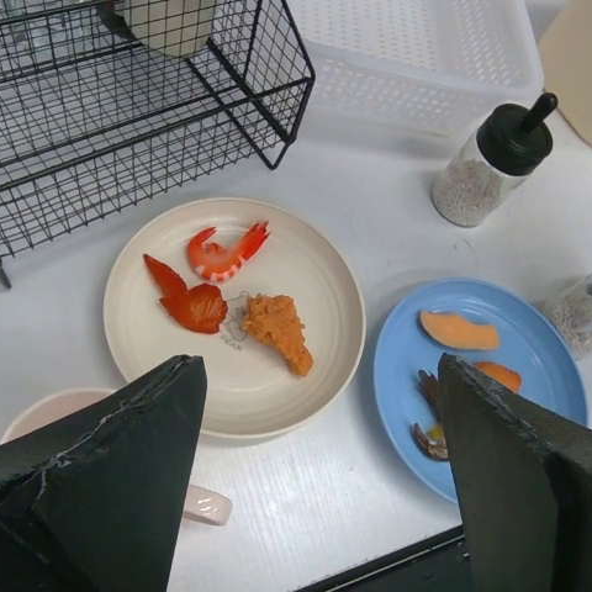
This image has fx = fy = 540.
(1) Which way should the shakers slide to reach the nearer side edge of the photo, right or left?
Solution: Right.
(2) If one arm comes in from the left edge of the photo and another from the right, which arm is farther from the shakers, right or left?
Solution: Left.
